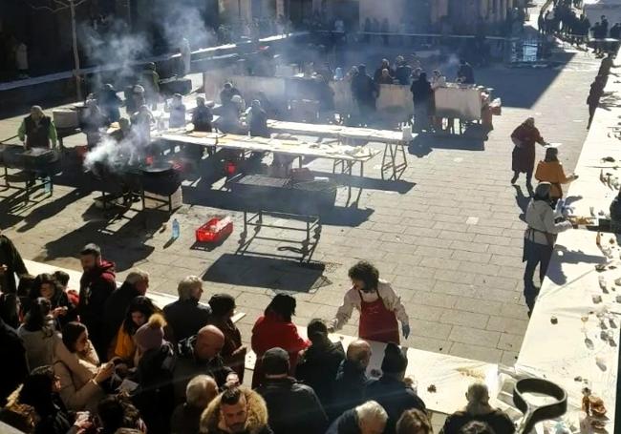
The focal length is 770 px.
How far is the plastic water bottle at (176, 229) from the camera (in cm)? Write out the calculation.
Edges: (176, 218), (175, 240)
Actual span ≈ 31.9 cm
Span in the image = √((176 - 175)² + (240 - 218)²) = 22 px
Depth = focal length × actual span / span in the image = 770 × 31.9 / 22 = 1116.5 cm
